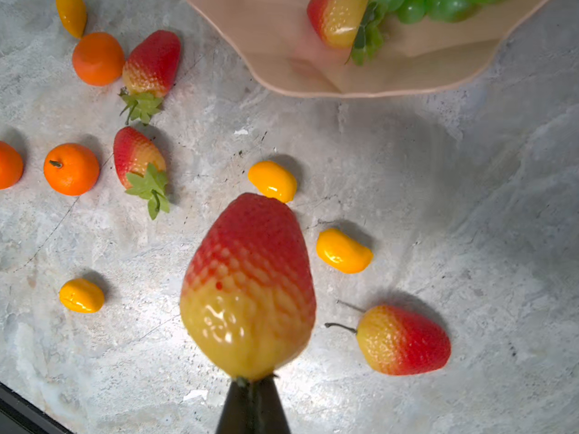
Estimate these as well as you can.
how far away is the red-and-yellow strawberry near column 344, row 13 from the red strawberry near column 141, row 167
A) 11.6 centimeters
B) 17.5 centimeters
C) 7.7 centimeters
B) 17.5 centimeters
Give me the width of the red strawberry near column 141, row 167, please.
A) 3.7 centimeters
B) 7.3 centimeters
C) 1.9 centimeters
A) 3.7 centimeters
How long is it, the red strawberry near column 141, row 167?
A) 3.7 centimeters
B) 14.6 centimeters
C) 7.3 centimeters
C) 7.3 centimeters
